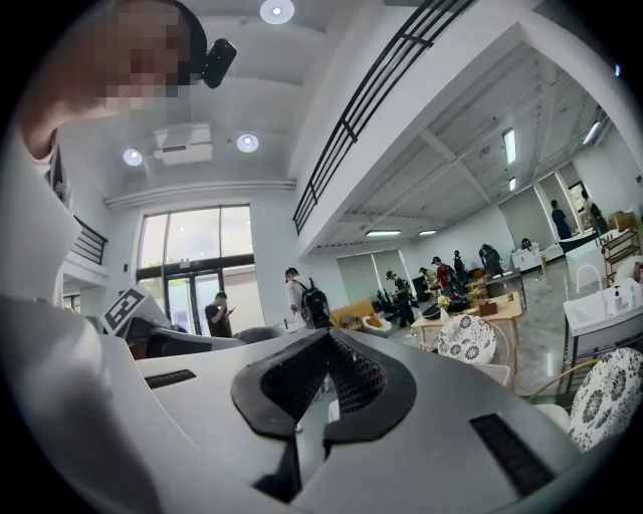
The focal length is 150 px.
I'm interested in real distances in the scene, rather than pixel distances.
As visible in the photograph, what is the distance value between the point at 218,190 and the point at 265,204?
4.843 feet

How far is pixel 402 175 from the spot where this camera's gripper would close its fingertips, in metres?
2.585

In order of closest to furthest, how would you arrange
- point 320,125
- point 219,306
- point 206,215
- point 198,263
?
point 219,306 < point 320,125 < point 198,263 < point 206,215

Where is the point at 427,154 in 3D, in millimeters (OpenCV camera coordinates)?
(1366, -1383, 1607)

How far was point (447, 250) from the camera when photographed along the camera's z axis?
15.109 ft

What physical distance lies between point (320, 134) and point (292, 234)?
8.759 ft

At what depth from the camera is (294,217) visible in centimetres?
432.8

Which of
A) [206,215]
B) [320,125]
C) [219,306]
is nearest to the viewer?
[219,306]

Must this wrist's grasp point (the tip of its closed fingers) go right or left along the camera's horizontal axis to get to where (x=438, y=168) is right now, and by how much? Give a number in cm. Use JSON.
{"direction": "right", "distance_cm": 180.1}

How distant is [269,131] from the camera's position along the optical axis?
3.026 metres

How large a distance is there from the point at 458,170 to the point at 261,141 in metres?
4.484

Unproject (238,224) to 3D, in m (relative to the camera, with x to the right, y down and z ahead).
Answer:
(-2.579, -0.926, 4.045)

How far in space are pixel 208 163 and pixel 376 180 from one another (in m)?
4.639

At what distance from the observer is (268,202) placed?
14.090 ft

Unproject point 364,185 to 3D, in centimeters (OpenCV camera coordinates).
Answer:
(45.4, -85.6, 171.3)

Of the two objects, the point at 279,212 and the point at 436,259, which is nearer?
the point at 436,259

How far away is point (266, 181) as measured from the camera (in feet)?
13.079

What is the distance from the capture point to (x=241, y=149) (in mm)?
2956

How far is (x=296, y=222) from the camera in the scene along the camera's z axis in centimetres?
428.5

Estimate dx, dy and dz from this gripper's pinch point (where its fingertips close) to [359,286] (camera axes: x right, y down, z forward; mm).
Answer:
(1052, 936, 4664)

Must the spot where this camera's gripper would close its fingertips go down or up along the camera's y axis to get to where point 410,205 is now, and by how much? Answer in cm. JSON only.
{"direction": "up", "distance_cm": 120.1}

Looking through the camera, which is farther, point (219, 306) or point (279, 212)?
point (279, 212)

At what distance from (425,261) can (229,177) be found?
23.820 feet

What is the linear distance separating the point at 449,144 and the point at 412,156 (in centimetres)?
58.3

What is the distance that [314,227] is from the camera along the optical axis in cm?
289.5

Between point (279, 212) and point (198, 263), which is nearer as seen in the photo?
point (198, 263)

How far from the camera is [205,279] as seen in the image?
10.819 feet
